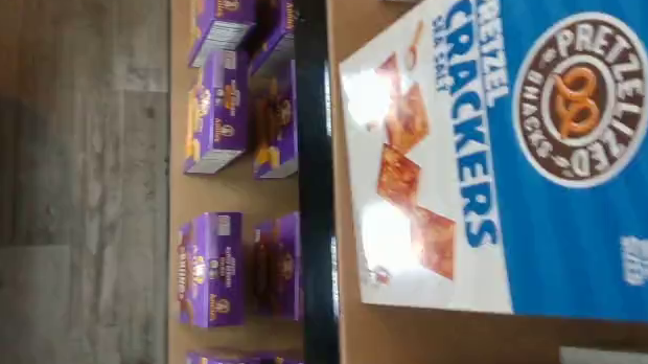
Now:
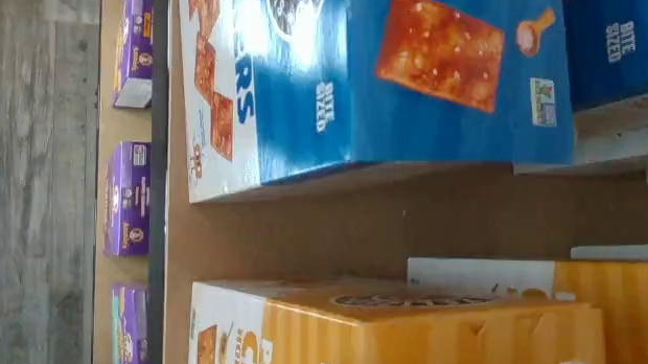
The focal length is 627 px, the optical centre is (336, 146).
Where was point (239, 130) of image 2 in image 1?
[469, 252]
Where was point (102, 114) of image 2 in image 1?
[172, 180]
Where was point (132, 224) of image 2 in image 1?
[219, 295]
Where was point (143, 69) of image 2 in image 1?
[226, 140]
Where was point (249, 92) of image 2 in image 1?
[488, 220]
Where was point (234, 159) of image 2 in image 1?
[458, 279]
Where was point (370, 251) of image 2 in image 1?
[526, 344]
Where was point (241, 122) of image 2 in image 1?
[473, 246]
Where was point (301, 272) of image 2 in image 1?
out of view
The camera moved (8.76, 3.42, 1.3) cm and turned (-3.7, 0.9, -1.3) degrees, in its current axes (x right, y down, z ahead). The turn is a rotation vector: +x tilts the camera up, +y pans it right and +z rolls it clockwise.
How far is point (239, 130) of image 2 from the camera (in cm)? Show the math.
In image 1: (469, 252)
Lens distortion: small
Without the rotation = (469, 252) rotated by (3.7, -0.9, 1.3) degrees = (456, 213)
Disparity in x = 456 - 239 = 217 px
Pixels from centre = 456 - 336 = 120 px
Depth = (focal length × move right - pixels from centre × move ahead) / disparity = (627 × 8.76 - 120 × 1.3) / 217 = (5492.52 - 156) / 217 = 5336.52 / 217 = 24.6 cm
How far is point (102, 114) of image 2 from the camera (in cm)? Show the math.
In image 1: (172, 180)
Lens distortion: small
Without the rotation = (172, 180) rotated by (3.7, -0.9, 1.3) degrees = (161, 136)
Disparity in x = 161 - 102 = 59 px
Pixels from centre = 161 - 336 = -175 px
Depth = (focal length × move right - pixels from centre × move ahead) / disparity = (627 × 8.76 - (-175) × 1.3) / 59 = (5492.52 - (-227.5)) / 59 = 5720.02 / 59 = 96.9 cm
